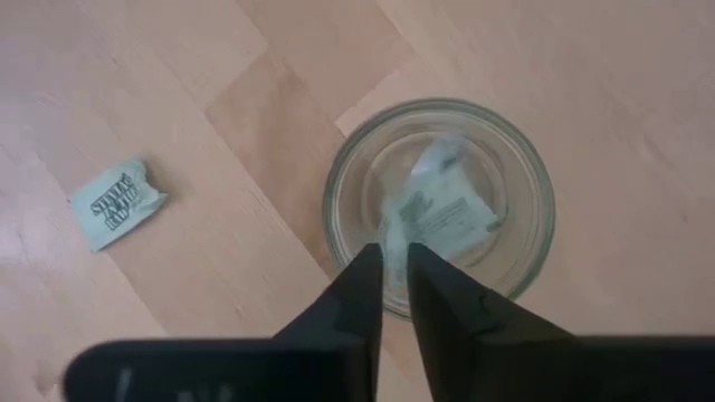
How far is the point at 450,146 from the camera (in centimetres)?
14.6

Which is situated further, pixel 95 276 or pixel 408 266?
pixel 95 276

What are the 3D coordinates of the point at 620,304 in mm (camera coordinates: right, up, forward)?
(109, -42, 147)

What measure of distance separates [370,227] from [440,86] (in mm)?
67

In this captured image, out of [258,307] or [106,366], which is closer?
[106,366]

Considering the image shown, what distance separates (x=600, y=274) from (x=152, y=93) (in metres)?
0.22

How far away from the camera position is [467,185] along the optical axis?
0.14m

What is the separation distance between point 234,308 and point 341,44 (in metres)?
0.14

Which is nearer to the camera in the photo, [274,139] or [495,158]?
[495,158]

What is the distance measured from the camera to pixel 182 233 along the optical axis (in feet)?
0.61

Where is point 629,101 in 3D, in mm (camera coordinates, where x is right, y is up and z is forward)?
(107, 39, 140)

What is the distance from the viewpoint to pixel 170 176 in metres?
0.18

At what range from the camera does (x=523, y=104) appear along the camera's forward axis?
0.15 m

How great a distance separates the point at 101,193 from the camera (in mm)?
191

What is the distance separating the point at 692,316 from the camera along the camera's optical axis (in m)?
0.14

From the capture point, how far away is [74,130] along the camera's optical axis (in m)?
0.19

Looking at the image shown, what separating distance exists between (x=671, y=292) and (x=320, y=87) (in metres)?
0.17
